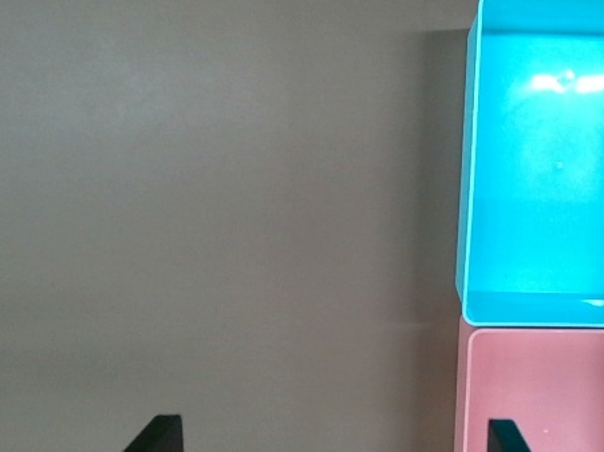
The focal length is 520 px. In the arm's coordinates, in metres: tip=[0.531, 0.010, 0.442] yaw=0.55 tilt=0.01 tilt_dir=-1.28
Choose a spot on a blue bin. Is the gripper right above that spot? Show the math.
Blue bin: at (473, 158)
Spot straight below the gripper: (362, 244)
Gap right in the image ≈ 0.110 m
Gap up in the image ≈ 0.096 m
Image right, in the arm's axes = (cos(yaw), sin(yaw)) = (cos(0.55), sin(0.55)) = (0.853, 0.523)
Image up, in the arm's axes = (-sin(yaw), cos(yaw)) = (-0.523, 0.853)
Move = gap right · image right + gap up · image up = 0.110 · (0.853, 0.523) + 0.096 · (-0.523, 0.853) = (0.044, 0.139) m
Target = tip + move = (0.531, 0.010) + (0.044, 0.139) = (0.575, 0.149) m
Distance to move = √(0.044² + 0.139²) = 0.146 m
Lined up (within 0.02 m)? 0.146 ≥ 0.02, so no
